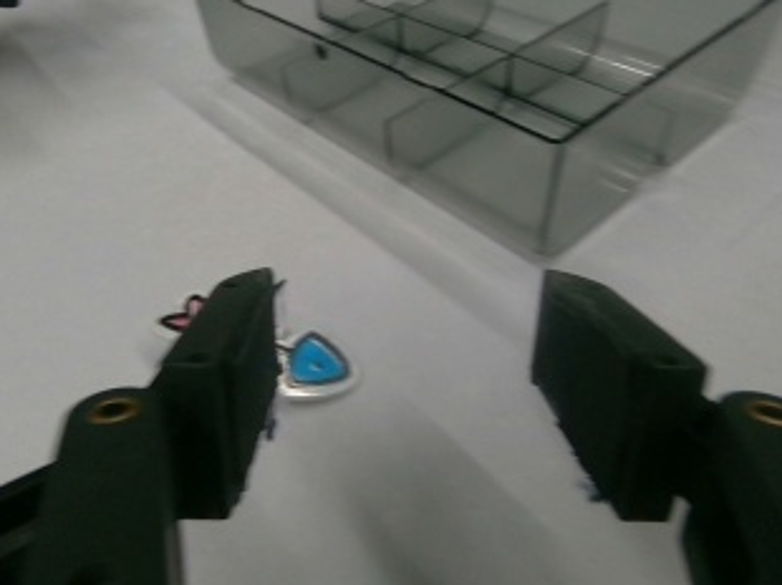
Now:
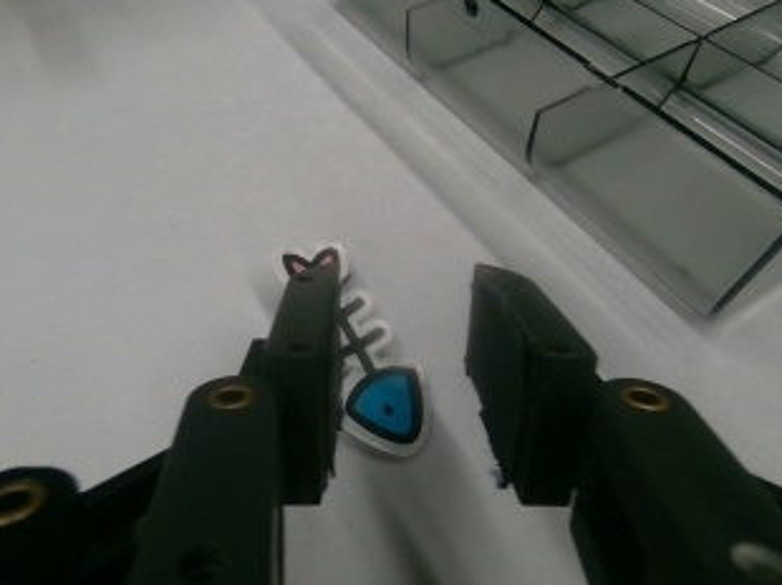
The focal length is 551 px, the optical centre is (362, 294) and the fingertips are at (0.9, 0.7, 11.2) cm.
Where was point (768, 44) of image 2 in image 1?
[574, 56]
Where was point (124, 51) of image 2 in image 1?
[60, 134]
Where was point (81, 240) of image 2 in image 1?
[27, 286]
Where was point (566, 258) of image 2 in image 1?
[433, 233]
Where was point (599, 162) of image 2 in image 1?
[456, 161]
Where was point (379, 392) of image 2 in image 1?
[306, 356]
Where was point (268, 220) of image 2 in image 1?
[187, 244]
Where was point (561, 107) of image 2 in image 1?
[405, 116]
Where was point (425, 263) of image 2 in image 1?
[319, 256]
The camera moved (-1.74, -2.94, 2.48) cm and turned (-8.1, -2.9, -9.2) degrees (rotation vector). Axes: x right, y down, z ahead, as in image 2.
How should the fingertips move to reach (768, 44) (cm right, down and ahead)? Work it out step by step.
Match in image 1: (574, 56)
Lens distortion: small
With the camera's turn undone = (574, 56) rotated by (8.1, 2.9, 9.2) degrees = (669, -6)
Parallax in x = 669 - 768 = -99 px
Pixels from centre = 669 - 362 = 307 px
Depth = (focal length * move right - pixels from centre * move ahead) / parallax = (551 * (-1.74) - 307 * 2.48) / (-99) = (-958.74 - 761.36) / (-99) = -1720.1 / (-99) = 17.4 cm
Right of the camera ~ 13.0 cm
Down from the camera ~ -8.0 cm
Offset = (right, down, depth) - fingertips = (13.0, -8.0, 17.4) - (0.9, 0.7, 11.2) = (12.1, -8.7, 6.2) cm
If I closed now, would that point be between the fingertips? no
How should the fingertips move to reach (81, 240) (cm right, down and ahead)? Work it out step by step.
Match in image 1: (27, 286)
Lens distortion: small
With the camera's turn undone = (27, 286) rotated by (8.1, 2.9, 9.2) degrees = (70, 158)
Parallax in y = 158 - 240 = -82 px
Pixels from centre = 158 - 294 = -136 px
Depth = (focal length * move down - pixels from centre * move ahead) / parallax = (551 * (-2.94) - (-136) * 2.48) / (-82) = (-1619.94 - (-337.28)) / (-82) = -1282.66 / (-82) = 15.6 cm
Right of the camera = (x - centre x) * depth / focal length = (81 - 362) * 15.6 / 551 = -8.0 cm
Down from the camera = (y - centre y) * depth / focal length = (240 - 294) * 15.6 / 551 = -1.5 cm
Offset = (right, down, depth) - fingertips = (-8.0, -1.5, 15.6) - (0.9, 0.7, 11.2) = (-8.9, -2.2, 4.4) cm
If I closed now, would that point be between the fingertips? no
